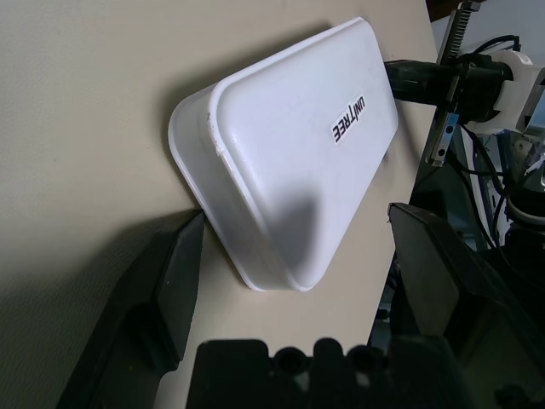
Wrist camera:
Report the depth value at the surface at (168,244).
Answer: Roughly 9.8 cm.
the surface at (455,96) or the surface at (200,158) nearer to camera
Answer: The surface at (200,158).
Would you say the surface at (255,112) sits under 10 cm away from the camera?
Answer: No.
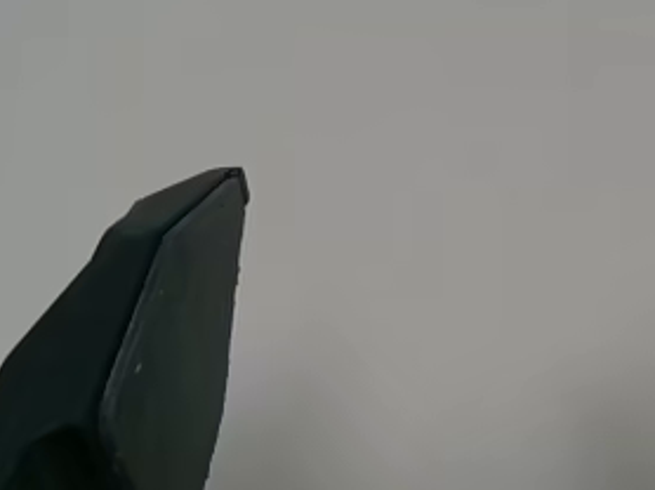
Report the depth value at the surface at (192,161).
Answer: Roughly 23.4 cm.
the surface at (159,272) or the surface at (232,462) nearer to camera
Answer: The surface at (159,272).
Would you say the surface at (126,250) sits under 4.2 cm away from the camera?
Answer: No.
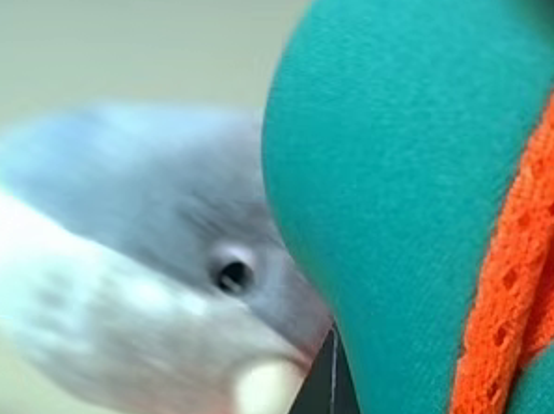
Report the depth value at the surface at (312,77).
Answer: Roughly 7.7 cm.
the surface at (457,101) or the surface at (116,206) nearer to camera
Answer: The surface at (457,101).
Would you say the surface at (316,69) sits under 3 cm away from the camera?
Answer: No.
